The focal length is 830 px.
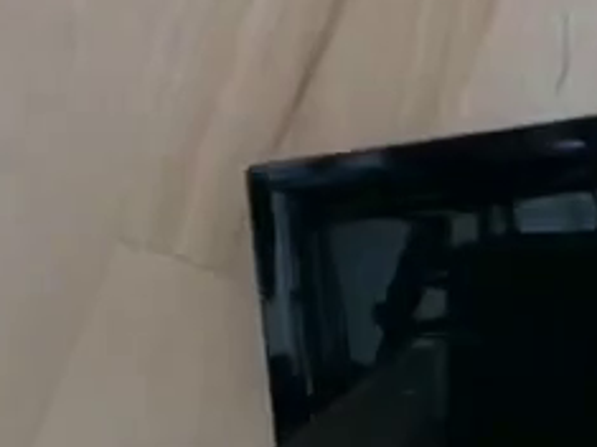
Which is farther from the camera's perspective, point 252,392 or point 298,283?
point 252,392

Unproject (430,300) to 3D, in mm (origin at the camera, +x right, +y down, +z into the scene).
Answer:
(20, 12, 126)

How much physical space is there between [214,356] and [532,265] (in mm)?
63

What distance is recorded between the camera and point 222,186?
16.1 cm

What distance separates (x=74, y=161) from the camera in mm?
170

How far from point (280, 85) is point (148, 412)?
0.065 m

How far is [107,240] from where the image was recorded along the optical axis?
0.166 metres

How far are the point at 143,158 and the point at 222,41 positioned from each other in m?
0.027

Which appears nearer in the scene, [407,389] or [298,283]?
[407,389]

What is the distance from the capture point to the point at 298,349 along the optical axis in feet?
0.433

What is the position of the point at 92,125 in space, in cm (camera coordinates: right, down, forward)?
(-3.8, -1.9, 17.0)

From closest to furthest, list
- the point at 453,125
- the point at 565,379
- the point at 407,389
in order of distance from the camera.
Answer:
the point at 407,389
the point at 565,379
the point at 453,125

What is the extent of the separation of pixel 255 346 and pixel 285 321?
0.075 feet

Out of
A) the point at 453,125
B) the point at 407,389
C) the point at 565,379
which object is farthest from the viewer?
the point at 453,125

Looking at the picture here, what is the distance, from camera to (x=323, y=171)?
0.133 metres

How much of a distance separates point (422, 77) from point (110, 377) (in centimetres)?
7.9

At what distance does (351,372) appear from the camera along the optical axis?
128mm

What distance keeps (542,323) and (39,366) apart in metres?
0.095

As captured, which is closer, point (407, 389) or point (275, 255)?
point (407, 389)

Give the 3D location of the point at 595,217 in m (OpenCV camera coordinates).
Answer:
(0.045, -0.001, 0.121)

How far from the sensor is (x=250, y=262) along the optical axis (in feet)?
0.515

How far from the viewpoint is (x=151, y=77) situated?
0.554 ft

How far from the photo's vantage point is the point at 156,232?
0.163 meters
